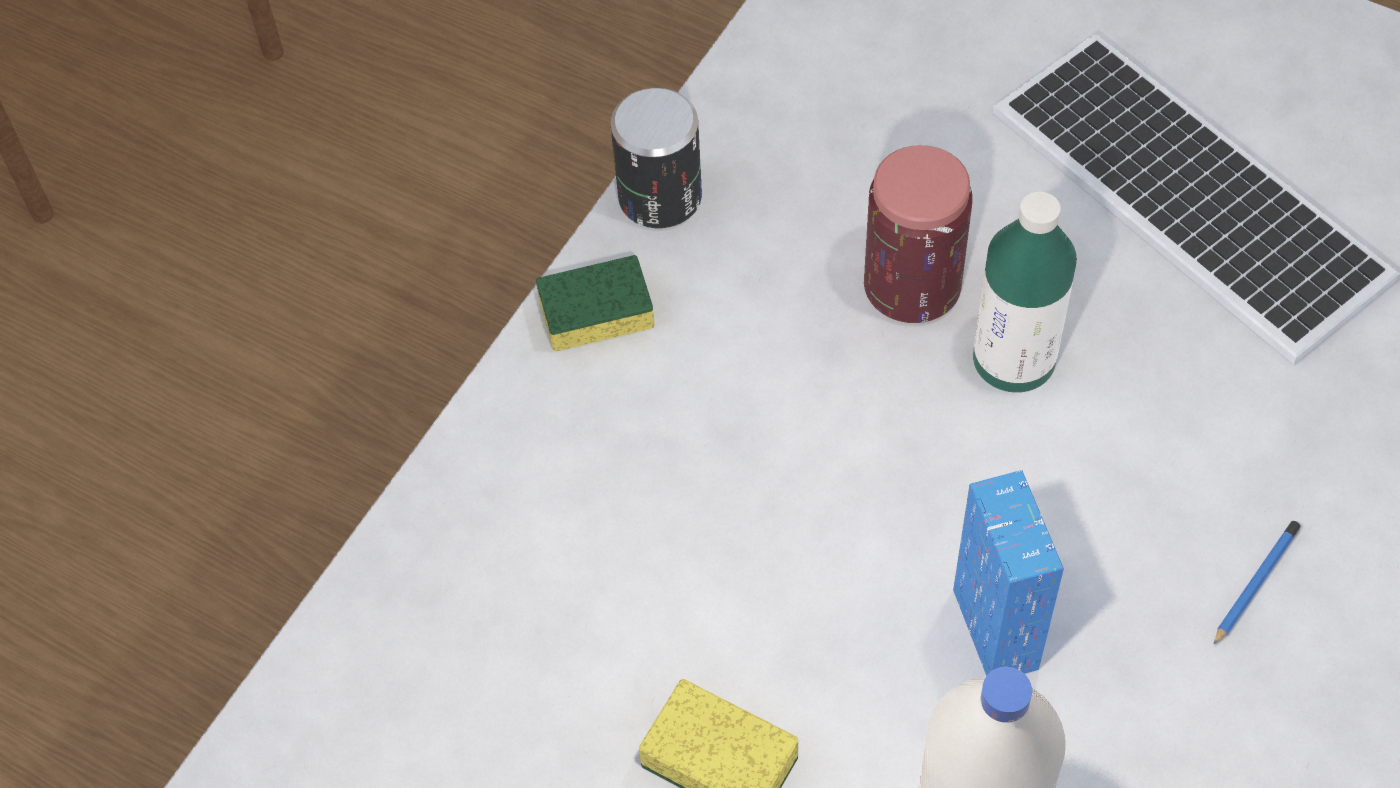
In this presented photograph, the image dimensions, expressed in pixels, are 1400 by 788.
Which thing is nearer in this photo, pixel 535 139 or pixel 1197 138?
pixel 1197 138

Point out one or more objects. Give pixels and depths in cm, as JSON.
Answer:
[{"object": "keyboard", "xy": [1197, 197], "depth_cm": 183.9}, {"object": "pencil", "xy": [1257, 580], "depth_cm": 165.3}]

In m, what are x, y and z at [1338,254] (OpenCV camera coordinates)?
(0.544, -0.119, 1.807)

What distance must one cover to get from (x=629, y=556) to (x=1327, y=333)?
24.10 inches

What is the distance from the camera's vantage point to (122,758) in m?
2.341

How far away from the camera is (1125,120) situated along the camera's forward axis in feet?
6.190

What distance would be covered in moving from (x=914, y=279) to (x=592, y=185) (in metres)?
1.065

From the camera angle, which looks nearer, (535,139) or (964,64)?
(964,64)

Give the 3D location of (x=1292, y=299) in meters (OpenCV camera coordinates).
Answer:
(0.497, -0.079, 1.780)

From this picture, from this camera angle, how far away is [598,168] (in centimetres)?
275.5

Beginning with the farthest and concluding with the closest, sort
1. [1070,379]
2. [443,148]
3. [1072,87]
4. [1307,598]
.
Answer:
[443,148] > [1072,87] > [1070,379] > [1307,598]

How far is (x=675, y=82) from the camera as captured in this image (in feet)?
9.276

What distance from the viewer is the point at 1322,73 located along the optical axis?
6.331 ft

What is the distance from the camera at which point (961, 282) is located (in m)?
1.791

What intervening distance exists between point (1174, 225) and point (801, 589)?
0.470 metres

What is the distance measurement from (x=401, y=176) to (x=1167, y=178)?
120.8cm

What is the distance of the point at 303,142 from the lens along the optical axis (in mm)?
2793

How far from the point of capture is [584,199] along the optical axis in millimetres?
2729
